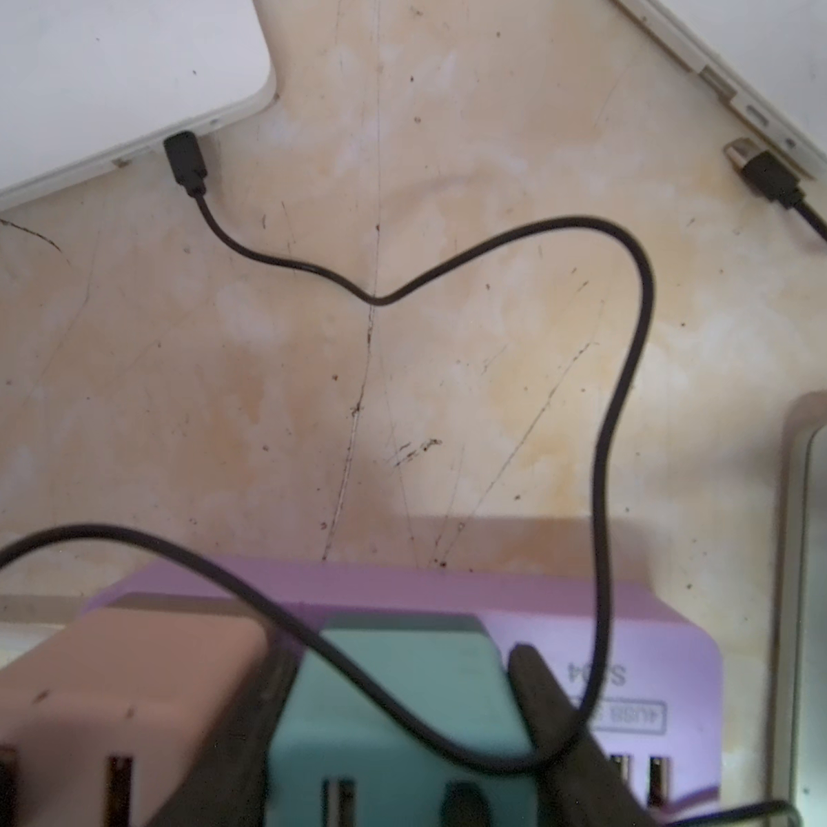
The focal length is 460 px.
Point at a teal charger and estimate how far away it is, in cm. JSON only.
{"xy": [352, 773], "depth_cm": 6.6}
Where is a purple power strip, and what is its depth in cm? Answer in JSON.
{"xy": [660, 710], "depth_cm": 11.2}
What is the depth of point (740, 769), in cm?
14.1
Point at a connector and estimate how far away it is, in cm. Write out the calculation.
Location: (766, 174)
Opposite edges: (731, 142), (797, 203)
Span in pixels = sqrt((797 - 731)^2 + (203 - 142)^2) = 90 px
Real span: about 2.6 cm
Distance = focal length * real span / span in pixels = 460 * 2.6 / 90 = 13.3 cm
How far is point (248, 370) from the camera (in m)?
0.14
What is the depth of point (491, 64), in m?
0.15
